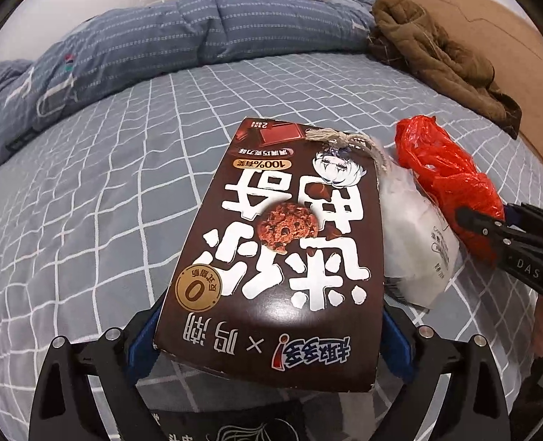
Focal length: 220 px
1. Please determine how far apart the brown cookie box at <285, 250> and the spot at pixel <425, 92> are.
About 63.8 cm.
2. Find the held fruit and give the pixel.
No held fruit in view, so I can't say.
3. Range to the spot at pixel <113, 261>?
About 13.3 cm.
